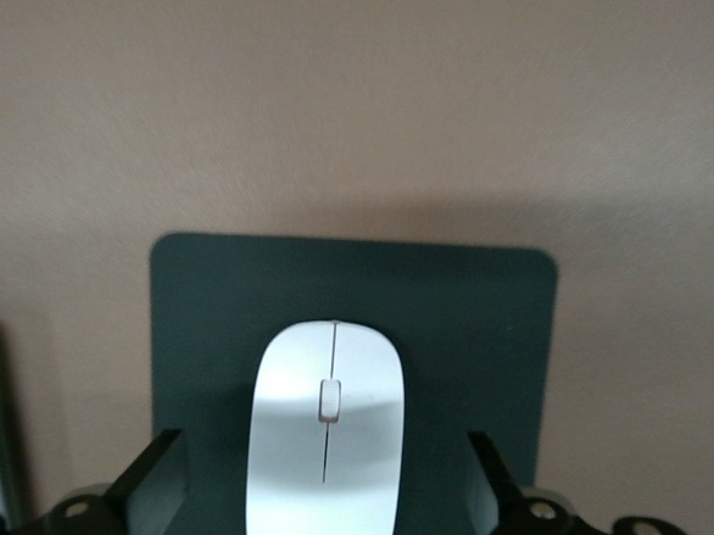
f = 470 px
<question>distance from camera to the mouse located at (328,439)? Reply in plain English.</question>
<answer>The estimated depth of the mouse located at (328,439) from the camera is 17.2 centimetres.</answer>
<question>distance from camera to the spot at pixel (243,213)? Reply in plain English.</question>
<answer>The estimated depth of the spot at pixel (243,213) from the camera is 18.4 centimetres.</answer>
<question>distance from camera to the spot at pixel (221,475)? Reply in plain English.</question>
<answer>The estimated depth of the spot at pixel (221,475) from the camera is 19.5 centimetres.</answer>
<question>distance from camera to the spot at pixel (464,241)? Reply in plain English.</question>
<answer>The estimated depth of the spot at pixel (464,241) from the camera is 18.9 centimetres.</answer>
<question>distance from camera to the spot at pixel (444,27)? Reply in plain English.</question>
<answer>The estimated depth of the spot at pixel (444,27) from the camera is 18.0 centimetres.</answer>
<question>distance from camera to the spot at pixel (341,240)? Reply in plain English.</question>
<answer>The estimated depth of the spot at pixel (341,240) from the camera is 18.6 centimetres.</answer>
